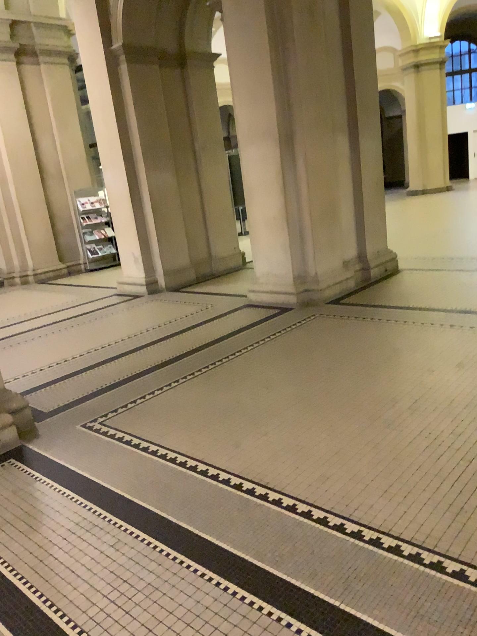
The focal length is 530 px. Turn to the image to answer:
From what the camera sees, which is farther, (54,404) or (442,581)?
(54,404)

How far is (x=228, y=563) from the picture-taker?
6.53 ft

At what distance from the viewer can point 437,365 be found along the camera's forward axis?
357cm

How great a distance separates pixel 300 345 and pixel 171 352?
1118 mm

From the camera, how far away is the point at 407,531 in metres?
2.03

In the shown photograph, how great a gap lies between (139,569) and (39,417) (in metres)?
1.86

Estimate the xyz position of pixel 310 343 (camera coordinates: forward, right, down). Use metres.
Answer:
(4.35, 0.60, 0.26)

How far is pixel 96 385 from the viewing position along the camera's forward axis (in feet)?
13.3

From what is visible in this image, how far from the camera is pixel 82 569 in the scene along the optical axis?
2074mm

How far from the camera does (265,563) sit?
1969 millimetres

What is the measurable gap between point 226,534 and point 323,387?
1.49 metres

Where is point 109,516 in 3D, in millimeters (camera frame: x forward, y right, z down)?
(2385, -579, 930)

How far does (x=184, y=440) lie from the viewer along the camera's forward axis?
3023 mm

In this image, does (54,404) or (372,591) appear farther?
(54,404)

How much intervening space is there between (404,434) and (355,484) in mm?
515

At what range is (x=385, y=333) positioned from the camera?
437 cm

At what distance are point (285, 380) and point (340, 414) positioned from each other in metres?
0.69

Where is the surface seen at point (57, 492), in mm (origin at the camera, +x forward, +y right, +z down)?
(2637, -901, 904)

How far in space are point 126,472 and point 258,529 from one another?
870mm

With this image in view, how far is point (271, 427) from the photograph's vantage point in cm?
303
